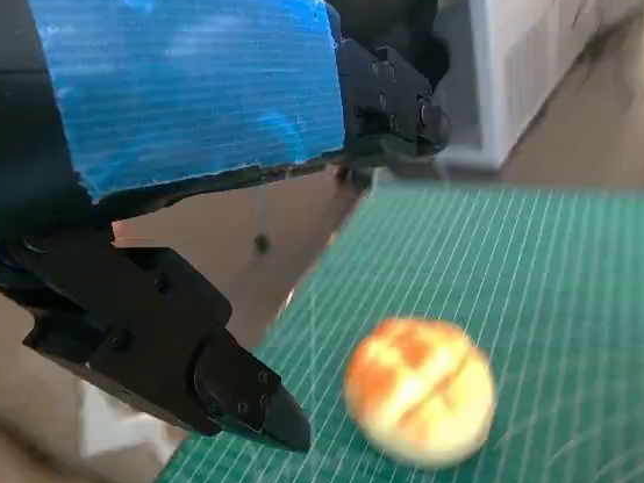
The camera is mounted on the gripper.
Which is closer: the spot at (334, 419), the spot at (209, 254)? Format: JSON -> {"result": "spot at (334, 419)"}
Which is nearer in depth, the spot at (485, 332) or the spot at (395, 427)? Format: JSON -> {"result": "spot at (395, 427)"}
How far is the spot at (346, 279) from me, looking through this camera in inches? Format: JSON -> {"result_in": 14.0}
